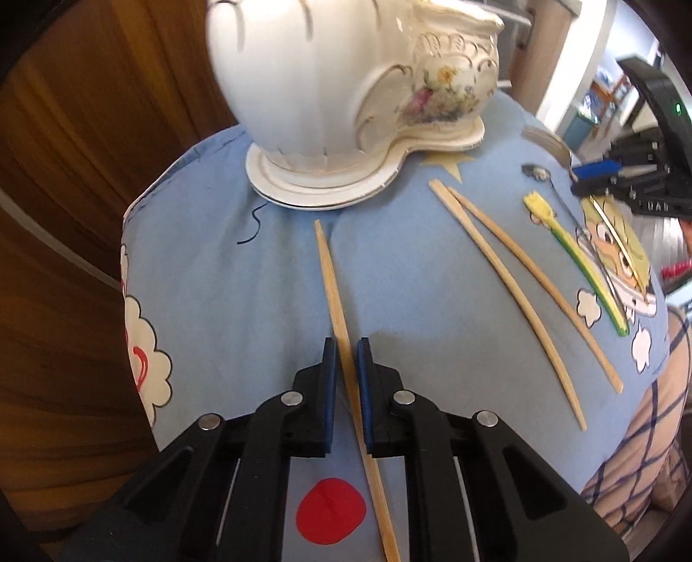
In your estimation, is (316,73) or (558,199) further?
(558,199)

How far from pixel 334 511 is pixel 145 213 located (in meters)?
0.224

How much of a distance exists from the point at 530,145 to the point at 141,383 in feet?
1.213

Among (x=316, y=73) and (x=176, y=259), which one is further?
(x=176, y=259)

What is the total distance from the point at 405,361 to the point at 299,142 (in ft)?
0.369

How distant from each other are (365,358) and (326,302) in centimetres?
4.2

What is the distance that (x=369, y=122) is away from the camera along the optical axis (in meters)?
0.098

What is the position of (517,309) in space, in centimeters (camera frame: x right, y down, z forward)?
(10.1, 1.5, 12.9)

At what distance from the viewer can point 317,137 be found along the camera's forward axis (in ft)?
0.331

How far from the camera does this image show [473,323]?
0.420 ft

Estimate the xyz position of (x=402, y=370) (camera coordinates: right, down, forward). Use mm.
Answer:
(28, 42, 121)

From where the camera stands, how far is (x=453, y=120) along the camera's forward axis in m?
0.134

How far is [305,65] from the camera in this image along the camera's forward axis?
0.217 feet

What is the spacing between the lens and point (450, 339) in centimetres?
12.6

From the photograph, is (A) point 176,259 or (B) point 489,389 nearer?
(B) point 489,389

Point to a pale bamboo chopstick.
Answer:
[330, 276]

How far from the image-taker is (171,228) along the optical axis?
0.487ft

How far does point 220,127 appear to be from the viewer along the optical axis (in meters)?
0.294
